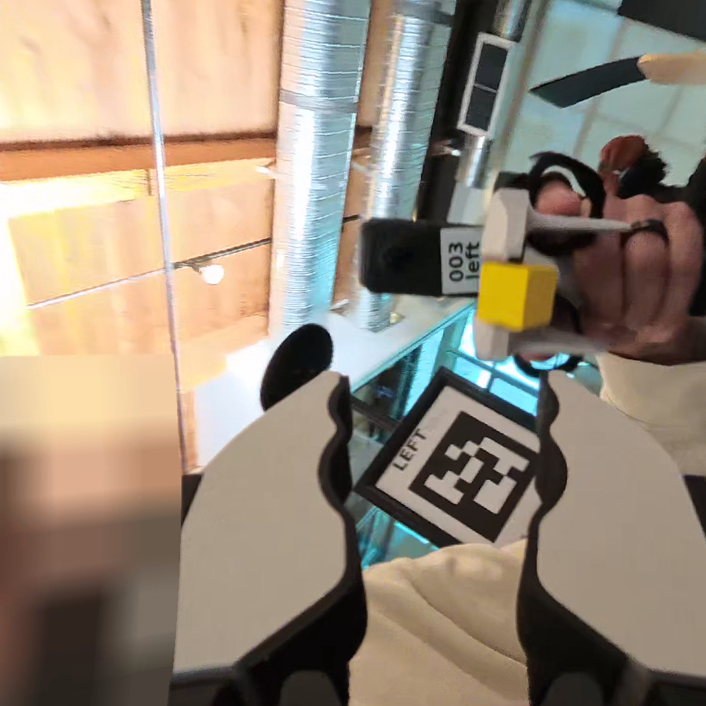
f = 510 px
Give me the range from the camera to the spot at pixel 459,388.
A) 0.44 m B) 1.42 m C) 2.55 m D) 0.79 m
D
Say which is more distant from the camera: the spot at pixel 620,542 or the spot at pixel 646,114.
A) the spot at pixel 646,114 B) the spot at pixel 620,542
A
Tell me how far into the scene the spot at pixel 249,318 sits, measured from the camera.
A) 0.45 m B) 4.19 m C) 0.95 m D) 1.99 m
B
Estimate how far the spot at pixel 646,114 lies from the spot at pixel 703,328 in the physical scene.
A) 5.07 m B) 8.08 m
A
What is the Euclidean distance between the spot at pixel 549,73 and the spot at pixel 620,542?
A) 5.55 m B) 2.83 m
A
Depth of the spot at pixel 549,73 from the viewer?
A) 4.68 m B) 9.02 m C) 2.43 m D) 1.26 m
A
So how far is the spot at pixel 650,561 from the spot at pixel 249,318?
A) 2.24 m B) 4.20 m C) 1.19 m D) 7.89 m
B
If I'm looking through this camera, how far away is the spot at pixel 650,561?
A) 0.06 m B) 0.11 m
A
